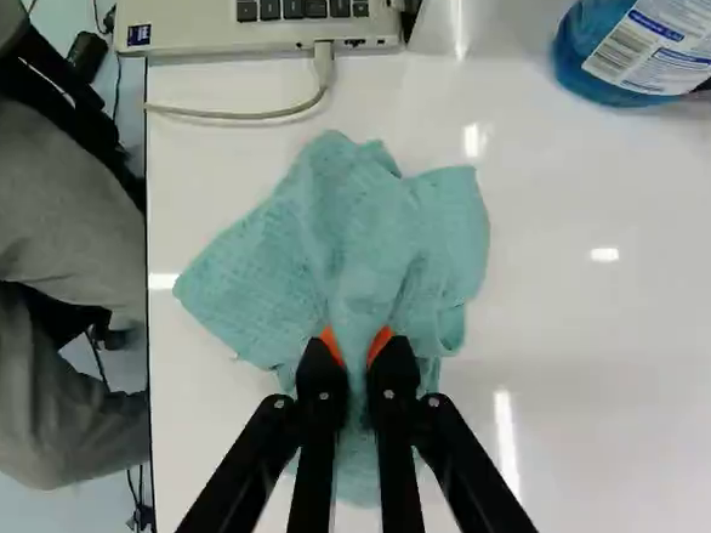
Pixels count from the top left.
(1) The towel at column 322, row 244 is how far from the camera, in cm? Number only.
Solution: 15.6
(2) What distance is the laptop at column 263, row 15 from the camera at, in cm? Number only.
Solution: 22.5
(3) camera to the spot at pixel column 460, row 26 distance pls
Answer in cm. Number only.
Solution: 24.1
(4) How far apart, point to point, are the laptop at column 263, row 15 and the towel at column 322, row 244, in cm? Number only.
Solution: 19.8
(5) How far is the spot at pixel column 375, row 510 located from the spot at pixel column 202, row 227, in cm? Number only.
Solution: 22.9
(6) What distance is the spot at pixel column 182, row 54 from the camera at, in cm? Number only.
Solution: 22.5
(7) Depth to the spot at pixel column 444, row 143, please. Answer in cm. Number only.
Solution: 22.6
